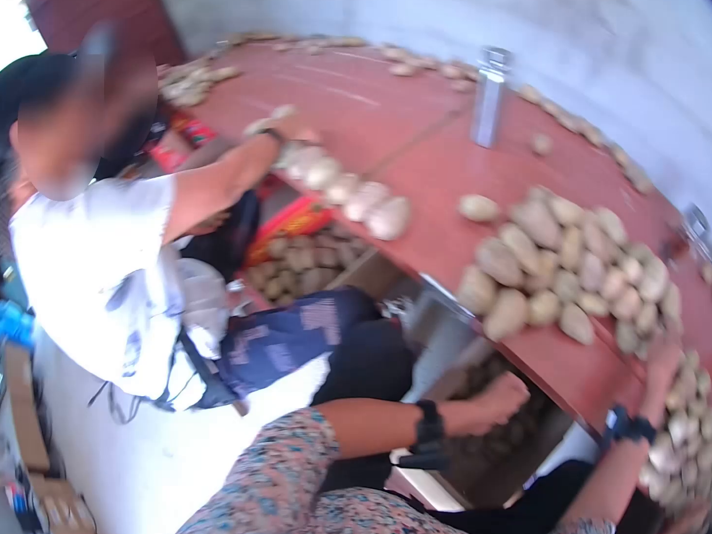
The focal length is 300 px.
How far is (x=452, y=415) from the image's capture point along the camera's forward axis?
324mm

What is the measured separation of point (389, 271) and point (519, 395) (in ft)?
1.421

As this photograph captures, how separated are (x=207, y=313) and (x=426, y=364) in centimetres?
58.7

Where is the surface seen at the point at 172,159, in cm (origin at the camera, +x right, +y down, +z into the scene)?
(-84.0, -50.9, 114.2)

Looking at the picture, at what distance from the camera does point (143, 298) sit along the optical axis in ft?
1.291

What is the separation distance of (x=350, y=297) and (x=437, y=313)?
0.477 metres

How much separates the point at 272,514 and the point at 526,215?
0.517m

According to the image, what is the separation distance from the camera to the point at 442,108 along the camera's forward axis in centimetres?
74.1

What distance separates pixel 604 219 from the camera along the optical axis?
0.388 meters

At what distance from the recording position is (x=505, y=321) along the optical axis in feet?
1.312

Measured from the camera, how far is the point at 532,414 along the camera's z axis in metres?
0.604

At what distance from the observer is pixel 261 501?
173 mm

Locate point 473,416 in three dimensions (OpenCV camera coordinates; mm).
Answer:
(151, 187, 326)

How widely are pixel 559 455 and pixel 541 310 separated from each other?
1.032 ft

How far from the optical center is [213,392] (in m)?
0.514

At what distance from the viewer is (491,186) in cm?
56.7

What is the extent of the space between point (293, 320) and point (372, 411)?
0.686 ft

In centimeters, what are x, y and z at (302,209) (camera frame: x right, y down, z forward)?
(-15.1, -16.2, 83.0)
